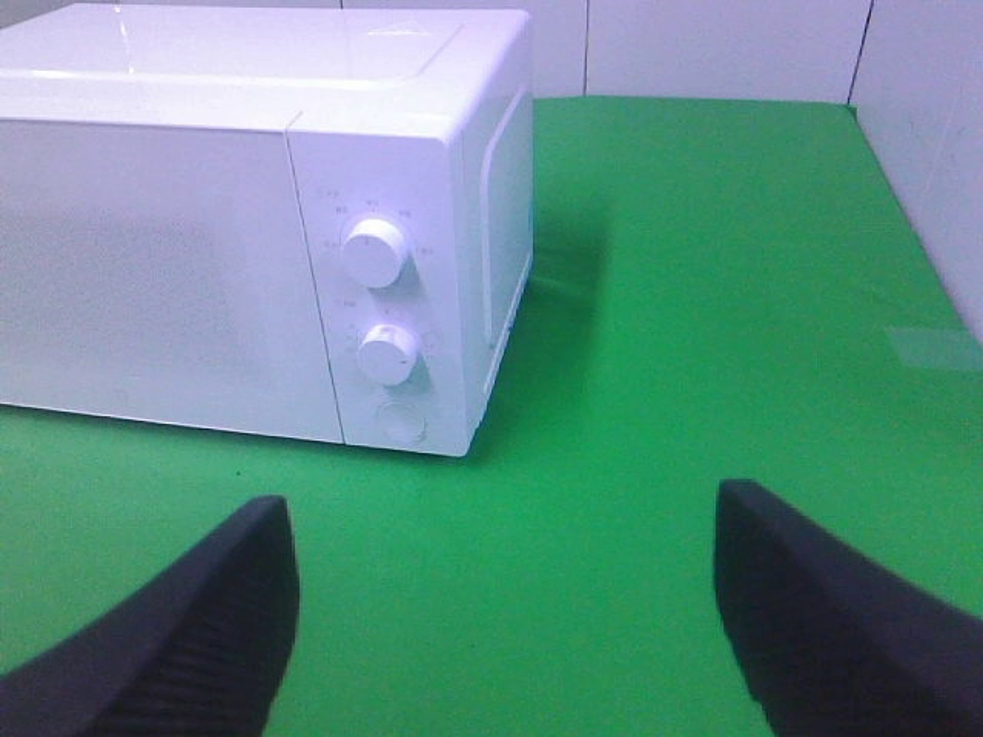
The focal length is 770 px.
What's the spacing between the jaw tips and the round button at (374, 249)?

Around 33.7 centimeters, I'd say.

